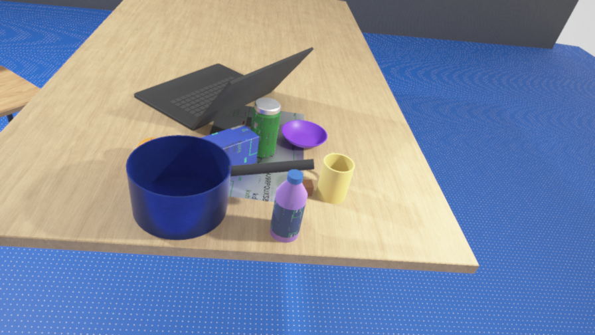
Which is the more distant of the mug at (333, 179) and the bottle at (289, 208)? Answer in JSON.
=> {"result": "mug"}
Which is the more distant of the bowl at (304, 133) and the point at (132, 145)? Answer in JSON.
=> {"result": "bowl at (304, 133)"}
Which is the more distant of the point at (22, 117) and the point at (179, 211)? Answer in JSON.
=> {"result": "point at (22, 117)"}
